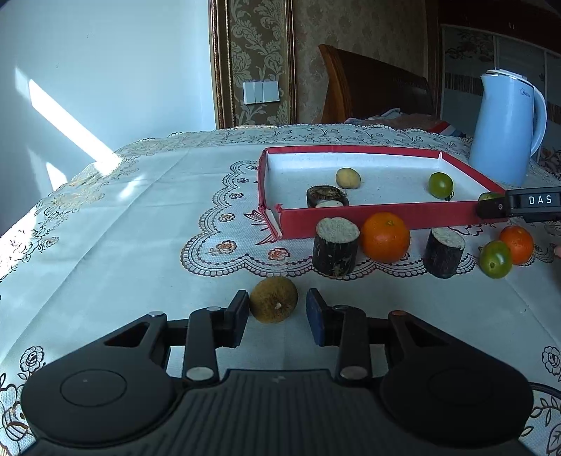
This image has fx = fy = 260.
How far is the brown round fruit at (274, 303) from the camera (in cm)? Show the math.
True size ≈ 2.7 cm
Edges: (273, 277), (275, 323)
Apparent size = √((275 - 273)² + (323 - 277)²) = 46 px
Distance = focal length · true size / apparent size = 260 · 2.7 / 46 = 15.3 cm
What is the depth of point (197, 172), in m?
0.390
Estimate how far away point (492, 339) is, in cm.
12.4
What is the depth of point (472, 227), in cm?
24.3
